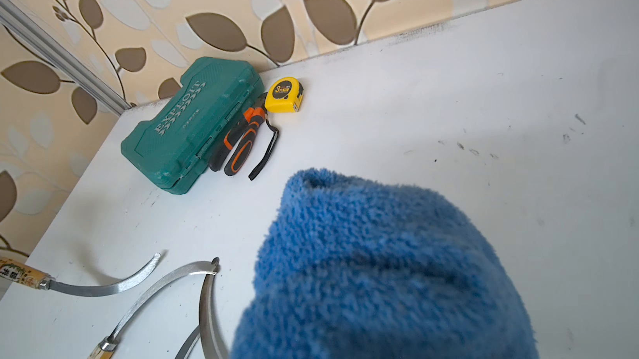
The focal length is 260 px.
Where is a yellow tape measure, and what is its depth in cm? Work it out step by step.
Location: (287, 90)
Opposite edges: (267, 95), (302, 95)
Size in the image = 302 - 267 = 35 px
Actual size ≈ 5.9 cm
Distance = focal length · actual size / size in the image = 260 · 5.9 / 35 = 43.8 cm
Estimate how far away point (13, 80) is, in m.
0.580
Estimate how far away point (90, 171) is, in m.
0.639
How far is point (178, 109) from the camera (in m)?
0.475
